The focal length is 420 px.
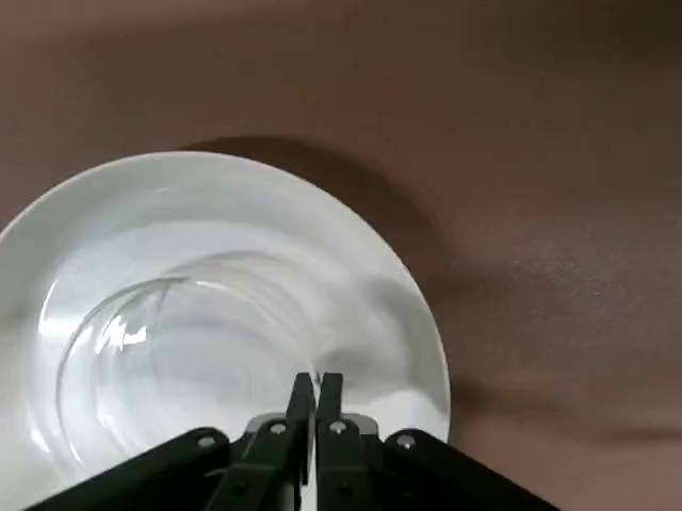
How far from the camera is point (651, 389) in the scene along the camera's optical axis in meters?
0.16

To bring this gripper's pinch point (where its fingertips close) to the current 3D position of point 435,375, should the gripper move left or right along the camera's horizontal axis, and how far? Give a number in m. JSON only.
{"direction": "right", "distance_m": 0.041}

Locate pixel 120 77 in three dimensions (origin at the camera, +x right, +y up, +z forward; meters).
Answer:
(-0.084, 0.070, 0.156)

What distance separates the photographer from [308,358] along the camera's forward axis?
0.16 meters

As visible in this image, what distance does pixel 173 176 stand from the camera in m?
0.14

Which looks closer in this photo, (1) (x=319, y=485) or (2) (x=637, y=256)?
(1) (x=319, y=485)

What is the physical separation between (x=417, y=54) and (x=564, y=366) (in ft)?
0.44

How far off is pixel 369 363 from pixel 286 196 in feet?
0.23

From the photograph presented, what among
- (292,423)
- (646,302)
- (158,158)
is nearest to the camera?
(292,423)

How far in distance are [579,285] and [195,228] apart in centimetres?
14.8

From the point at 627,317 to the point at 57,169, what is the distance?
23.1 cm

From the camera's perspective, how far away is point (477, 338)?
0.538 ft

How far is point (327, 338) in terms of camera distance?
159 millimetres

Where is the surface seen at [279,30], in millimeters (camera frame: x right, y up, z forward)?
(-23, 85, 150)

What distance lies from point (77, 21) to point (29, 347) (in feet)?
0.42

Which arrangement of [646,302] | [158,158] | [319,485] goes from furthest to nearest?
1. [646,302]
2. [158,158]
3. [319,485]

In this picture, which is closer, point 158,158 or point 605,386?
point 158,158

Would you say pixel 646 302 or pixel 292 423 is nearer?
pixel 292 423

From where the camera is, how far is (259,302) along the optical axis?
16.0 centimetres

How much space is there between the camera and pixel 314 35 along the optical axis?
0.492 ft

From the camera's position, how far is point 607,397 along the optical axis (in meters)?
0.17

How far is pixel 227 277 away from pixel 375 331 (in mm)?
60

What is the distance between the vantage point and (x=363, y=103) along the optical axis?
0.501ft

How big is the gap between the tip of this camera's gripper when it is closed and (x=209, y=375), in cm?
4.7

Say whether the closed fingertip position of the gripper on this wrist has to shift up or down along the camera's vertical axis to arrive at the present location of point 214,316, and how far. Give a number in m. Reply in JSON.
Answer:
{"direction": "up", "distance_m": 0.029}

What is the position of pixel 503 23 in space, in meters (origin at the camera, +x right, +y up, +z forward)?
(0.057, 0.085, 0.146)

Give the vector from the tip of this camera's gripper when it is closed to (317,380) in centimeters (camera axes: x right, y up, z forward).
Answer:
(-0.2, 0.4, 0.7)
